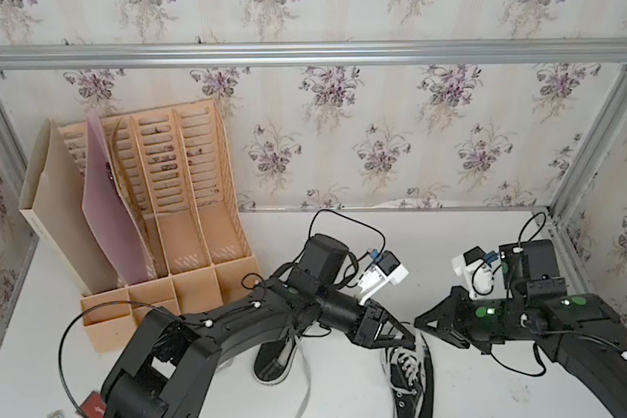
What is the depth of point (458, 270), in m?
0.807
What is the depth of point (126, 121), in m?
1.009
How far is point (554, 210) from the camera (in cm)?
126.4
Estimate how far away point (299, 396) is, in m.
0.945
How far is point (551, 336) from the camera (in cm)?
60.0
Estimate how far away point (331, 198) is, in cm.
125.9
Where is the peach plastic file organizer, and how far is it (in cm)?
(173, 162), 111.5 cm
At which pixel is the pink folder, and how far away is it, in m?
(118, 231), 1.009 m
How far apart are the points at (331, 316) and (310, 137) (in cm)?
46.1
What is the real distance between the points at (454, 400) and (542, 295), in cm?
35.1
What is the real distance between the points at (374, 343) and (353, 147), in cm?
50.0
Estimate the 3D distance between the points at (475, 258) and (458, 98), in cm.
43.1
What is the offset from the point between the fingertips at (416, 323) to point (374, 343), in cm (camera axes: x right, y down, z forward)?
-6.8, 2.8, -2.1
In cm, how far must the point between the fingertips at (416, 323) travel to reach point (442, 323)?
9.7
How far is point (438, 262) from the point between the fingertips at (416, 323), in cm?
9.9
